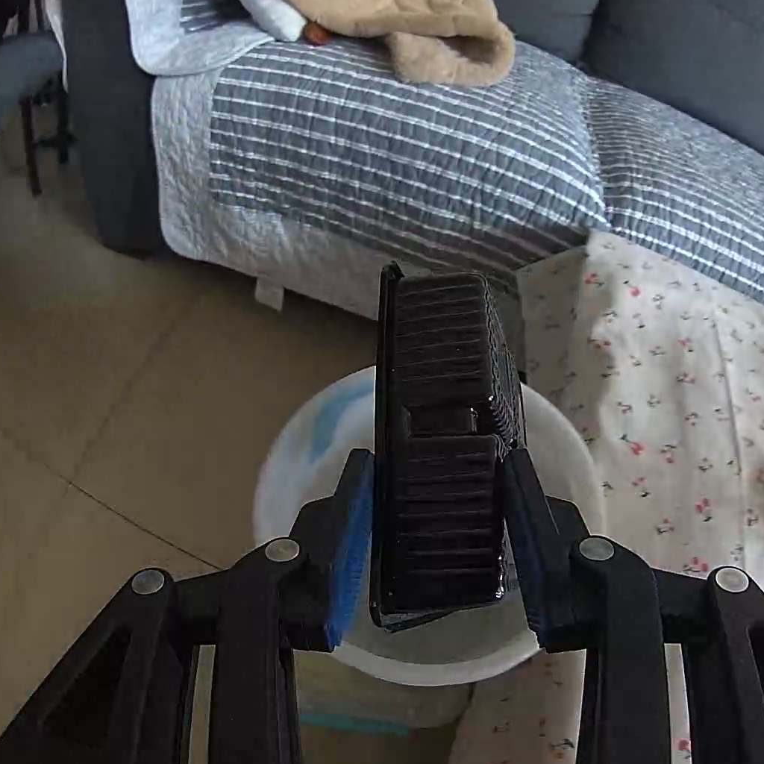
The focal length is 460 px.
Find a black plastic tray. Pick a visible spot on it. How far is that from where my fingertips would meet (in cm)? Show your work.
Where the fingertips would meet: at (442, 465), depth ≈ 13.1 cm
Black plastic tray: at (445, 448), depth ≈ 11.2 cm
Forward = object depth − fingertip depth = 11.2 − 13.1 = -1.9 cm
Right of the fingertips ≈ 0.1 cm
Down from the fingertips ≈ -0.9 cm
Total distance = √(forward² + right² + down²) = √((-1.9)² + 0.1² + (-0.9)²) = 2.1 cm
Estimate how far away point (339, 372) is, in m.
0.614
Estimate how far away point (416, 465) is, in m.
0.112
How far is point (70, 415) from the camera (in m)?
0.465
